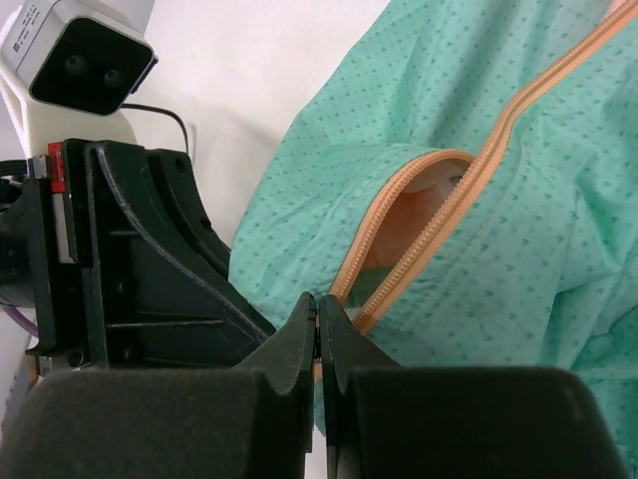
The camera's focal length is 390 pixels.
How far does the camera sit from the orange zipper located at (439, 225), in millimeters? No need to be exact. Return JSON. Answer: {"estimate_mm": 135}
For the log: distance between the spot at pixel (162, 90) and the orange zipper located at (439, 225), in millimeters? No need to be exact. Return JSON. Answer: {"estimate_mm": 456}
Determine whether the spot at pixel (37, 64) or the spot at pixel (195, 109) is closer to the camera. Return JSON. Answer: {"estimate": "spot at pixel (37, 64)"}
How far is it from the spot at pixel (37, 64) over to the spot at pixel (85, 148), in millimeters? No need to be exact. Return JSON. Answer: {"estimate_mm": 40}
